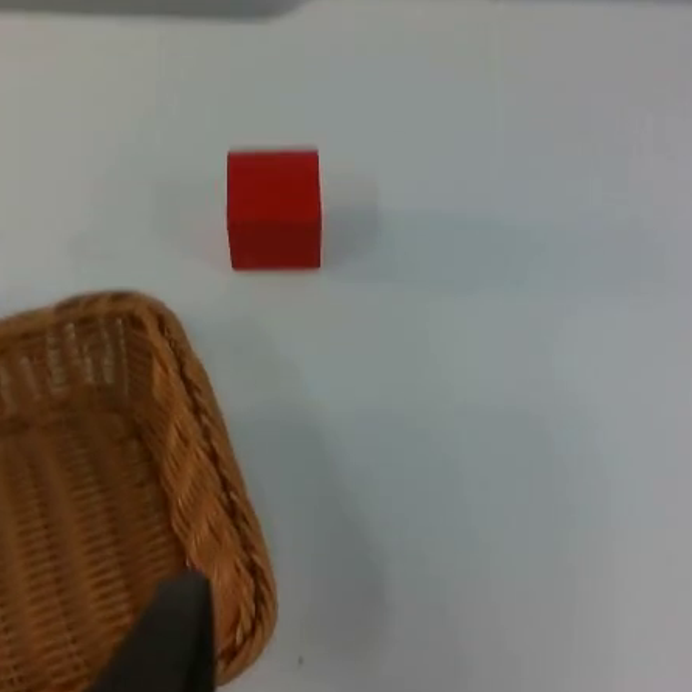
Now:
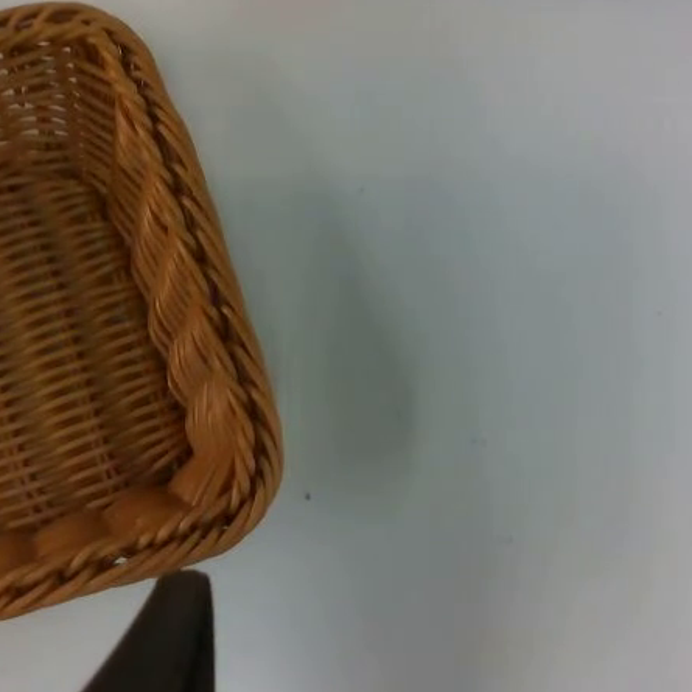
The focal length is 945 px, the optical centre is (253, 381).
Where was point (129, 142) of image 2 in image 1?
[162, 380]
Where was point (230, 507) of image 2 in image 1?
[235, 644]
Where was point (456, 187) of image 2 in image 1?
[408, 420]
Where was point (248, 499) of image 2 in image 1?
[249, 637]
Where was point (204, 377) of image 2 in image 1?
[215, 550]
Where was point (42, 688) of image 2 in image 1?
out of view
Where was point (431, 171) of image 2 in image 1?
[388, 409]
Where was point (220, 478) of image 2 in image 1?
[227, 623]
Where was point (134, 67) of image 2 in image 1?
[167, 330]
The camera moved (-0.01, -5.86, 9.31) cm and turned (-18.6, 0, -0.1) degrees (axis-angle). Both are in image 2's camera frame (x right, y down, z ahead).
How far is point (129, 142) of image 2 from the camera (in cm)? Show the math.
Same point in image 1: (162, 380)
Lens distortion: small
With the camera's turn undone = (162, 380) rotated by (18.6, 0, 0.1) degrees = (157, 62)
Parallax in y = 62 − 142 = -80 px
Pixels from centre = 62 − 381 = -319 px
Depth = (focal length × move down − pixels from centre × move ahead) ÷ parallax = (945 × (-5.86) − (-319) × 9.31) ÷ (-80) = (-5537.7 − (-2969.89)) ÷ (-80) = -2567.81 ÷ (-80) = 32.1 cm
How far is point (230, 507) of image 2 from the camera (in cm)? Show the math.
Same point in image 1: (235, 644)
Lens distortion: small
With the camera's turn undone = (235, 644) rotated by (18.6, 0, 0.1) degrees = (235, 331)
Parallax in y = 331 − 507 = -176 px
Pixels from centre = 331 − 381 = -50 px
Depth = (focal length × move down − pixels from centre × move ahead) ÷ parallax = (945 × (-5.86) − (-50) × 9.31) ÷ (-176) = (-5537.7 − (-465.5)) ÷ (-176) = -5072.2 ÷ (-176) = 28.8 cm
